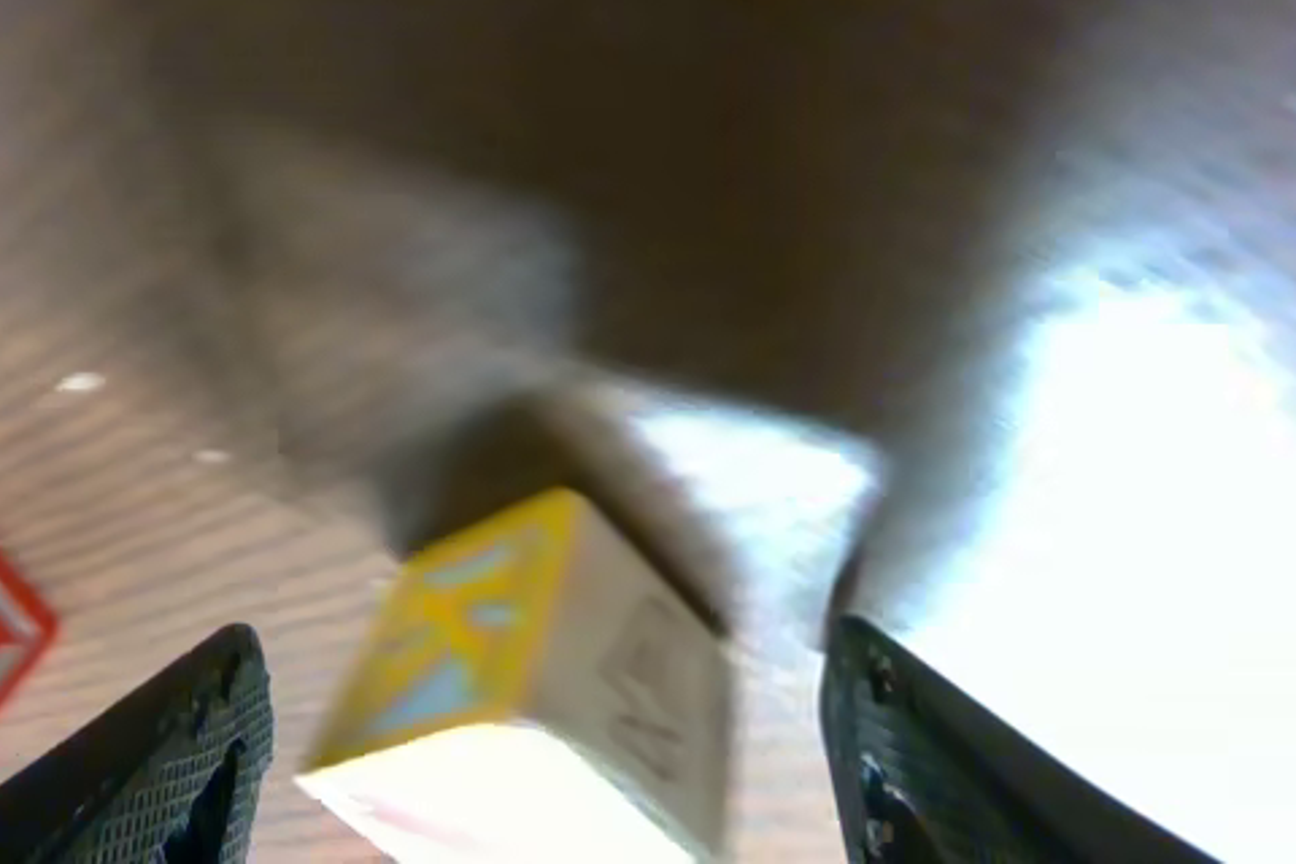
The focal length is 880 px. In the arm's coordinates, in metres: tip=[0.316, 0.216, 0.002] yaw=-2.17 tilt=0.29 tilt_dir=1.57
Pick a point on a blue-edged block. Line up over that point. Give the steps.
Blue-edged block: pixel (538, 676)
Spot straight below the gripper: (527, 696)
Gap right in the image ≈ 0.003 m
Gap up in the image ≈ 0.018 m
Image right, in the arm's axes = (cos(yaw), sin(yaw)) = (cos(-2.17), sin(-2.17)) = (-0.564, -0.826)
Image up, in the arm's axes = (-sin(yaw), cos(yaw)) = (0.826, -0.564)
Move = gap right · image right + gap up · image up = 0.003 · (-0.564, -0.826) + 0.018 · (0.826, -0.564) = (0.013, -0.013) m
New position = tip + move = (0.316, 0.216) + (0.013, -0.013) = (0.329, 0.203) m
Length of the move = √(0.013² + (-0.013)²) = 0.018 m
Lined up before moving (within 0.02 m)? 0.018 < 0.02, so yes
